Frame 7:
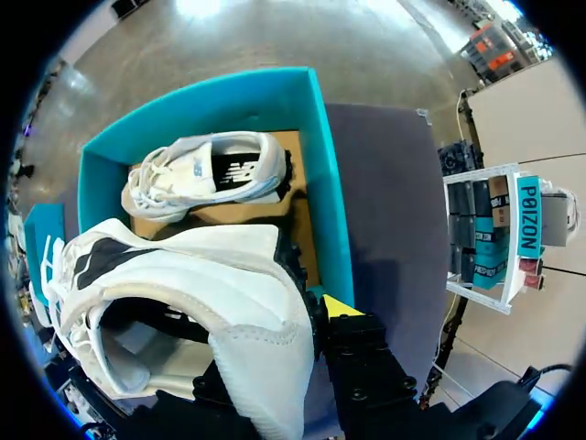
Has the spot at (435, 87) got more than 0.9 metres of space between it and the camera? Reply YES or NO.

YES

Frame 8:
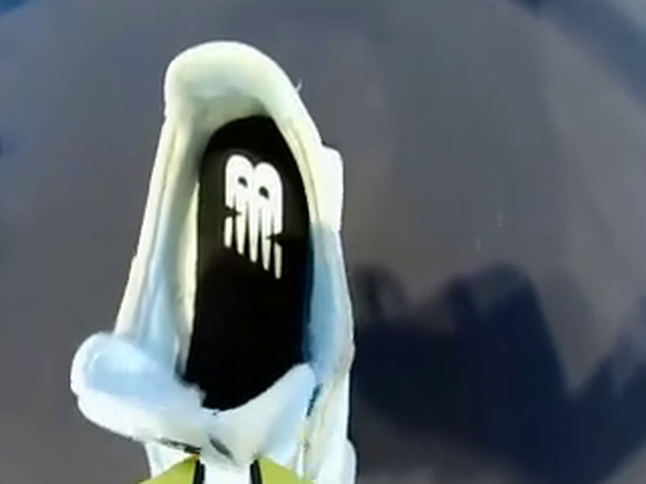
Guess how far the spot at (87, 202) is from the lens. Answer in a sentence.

Relative to the camera, the spot at (87, 202) sits at a depth of 0.247 metres.

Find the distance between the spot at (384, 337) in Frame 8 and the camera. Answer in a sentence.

Looking through the camera, the spot at (384, 337) in Frame 8 is about 0.238 metres away.

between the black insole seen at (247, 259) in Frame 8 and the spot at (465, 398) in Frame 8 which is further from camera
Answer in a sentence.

Checking the black insole seen at (247, 259) in Frame 8 against the spot at (465, 398) in Frame 8, the farther from the camera turns out to be the spot at (465, 398) in Frame 8.

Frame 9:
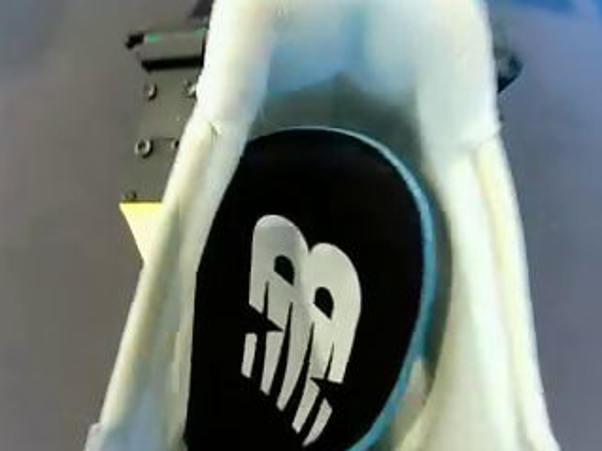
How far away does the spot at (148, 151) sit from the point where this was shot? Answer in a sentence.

The depth of the spot at (148, 151) is 0.112 metres.

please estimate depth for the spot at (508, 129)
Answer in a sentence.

Seen from the camera, the spot at (508, 129) lies at a depth of 0.187 metres.

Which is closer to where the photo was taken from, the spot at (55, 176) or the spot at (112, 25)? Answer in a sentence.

Between the spot at (55, 176) and the spot at (112, 25), the one that comes first in depth is the spot at (55, 176).

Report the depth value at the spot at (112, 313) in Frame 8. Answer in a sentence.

Relative to the camera, the spot at (112, 313) in Frame 8 sits at a depth of 0.235 metres.

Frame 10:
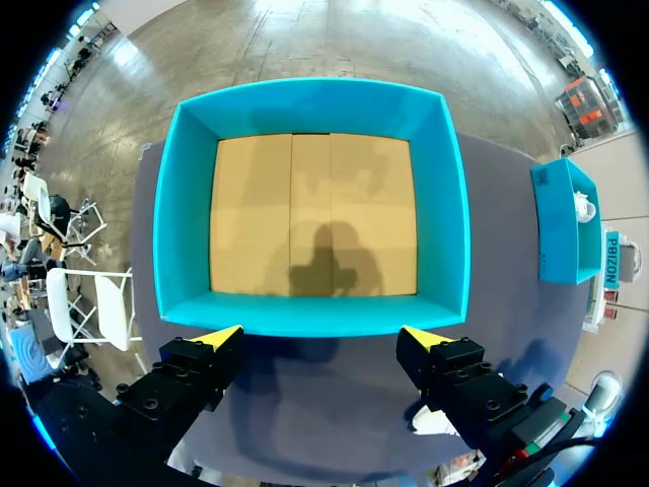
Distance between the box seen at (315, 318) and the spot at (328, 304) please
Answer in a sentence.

From the box seen at (315, 318) to the spot at (328, 304) it is 0.055 metres.

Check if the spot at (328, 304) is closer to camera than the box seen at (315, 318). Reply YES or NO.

NO

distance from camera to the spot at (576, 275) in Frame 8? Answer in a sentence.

The spot at (576, 275) in Frame 8 is at a depth of 0.250 metres.

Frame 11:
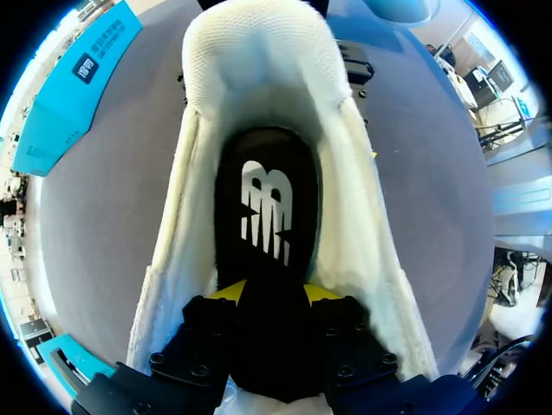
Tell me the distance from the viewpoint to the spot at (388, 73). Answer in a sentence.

The spot at (388, 73) lies at roughly 0.152 metres from the camera.

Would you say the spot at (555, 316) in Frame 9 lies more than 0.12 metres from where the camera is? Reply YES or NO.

YES

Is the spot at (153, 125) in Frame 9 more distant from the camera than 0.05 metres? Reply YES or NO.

YES

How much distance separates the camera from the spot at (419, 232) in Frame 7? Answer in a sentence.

The distance between the lens and the spot at (419, 232) in Frame 7 is 0.347 metres.

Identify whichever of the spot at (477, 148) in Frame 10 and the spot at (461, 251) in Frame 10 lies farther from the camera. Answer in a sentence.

Of the spot at (477, 148) in Frame 10 and the spot at (461, 251) in Frame 10, the more remote from the camera is the spot at (477, 148) in Frame 10.

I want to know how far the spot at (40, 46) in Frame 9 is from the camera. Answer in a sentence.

The estimated depth of the spot at (40, 46) in Frame 9 from the camera is 0.195 metres.

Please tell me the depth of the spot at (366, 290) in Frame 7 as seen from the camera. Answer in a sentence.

Judging by eye, the spot at (366, 290) in Frame 7 is 0.335 metres from the camera.

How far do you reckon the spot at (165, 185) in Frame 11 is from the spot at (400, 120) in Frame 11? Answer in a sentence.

The straight-line distance between the spot at (165, 185) in Frame 11 and the spot at (400, 120) in Frame 11 is 0.243 metres.

